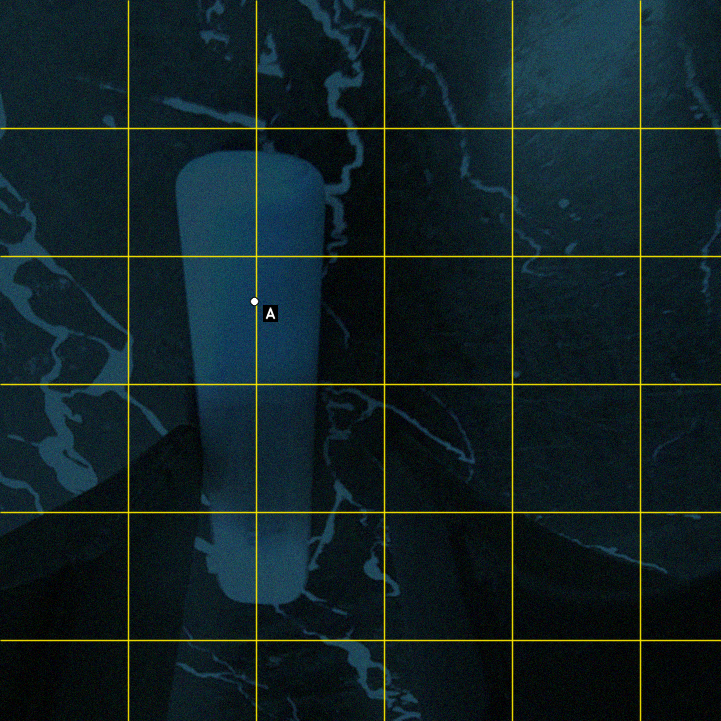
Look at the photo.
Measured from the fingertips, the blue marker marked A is 5 centimeters away.
